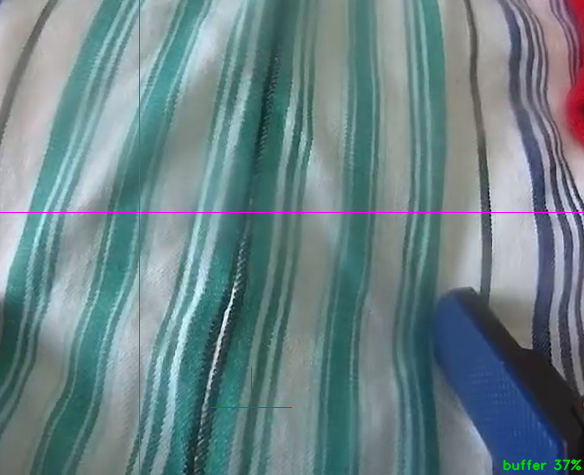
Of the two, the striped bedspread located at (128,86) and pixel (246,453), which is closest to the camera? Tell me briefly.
Pixel (246,453).

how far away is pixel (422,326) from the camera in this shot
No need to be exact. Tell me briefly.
That's 10cm.

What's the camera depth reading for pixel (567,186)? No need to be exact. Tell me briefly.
Roughly 12cm.

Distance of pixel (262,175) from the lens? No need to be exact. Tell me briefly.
Pixel (262,175) sits about 10cm away.

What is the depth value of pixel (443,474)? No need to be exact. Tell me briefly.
Pixel (443,474) sits about 8cm away.

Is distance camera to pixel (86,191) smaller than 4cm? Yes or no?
No.

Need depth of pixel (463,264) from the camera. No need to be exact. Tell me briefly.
Approximately 10cm.

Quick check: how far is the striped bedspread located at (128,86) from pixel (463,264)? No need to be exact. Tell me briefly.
Estimated: 8cm.

